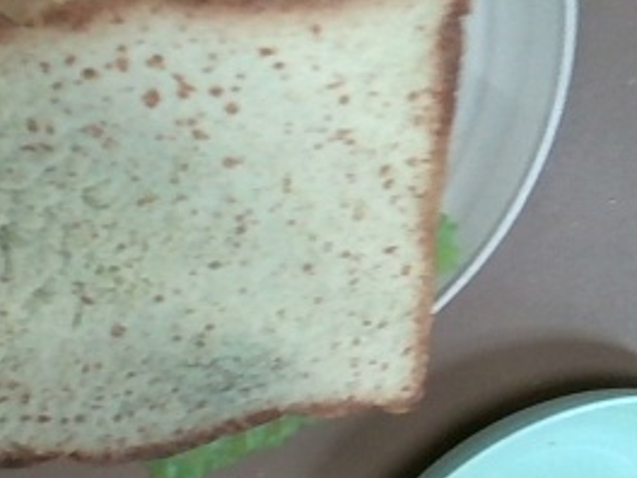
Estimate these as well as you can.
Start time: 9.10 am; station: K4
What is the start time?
The start time is 9.10 am.

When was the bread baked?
I can't tell from the photo when the bread was baked.

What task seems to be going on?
Making a sandwich

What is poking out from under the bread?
Something green that looks like lettuce is under the bread.

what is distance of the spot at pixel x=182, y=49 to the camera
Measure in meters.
0.184 meters.

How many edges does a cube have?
A cube has 12 edges.

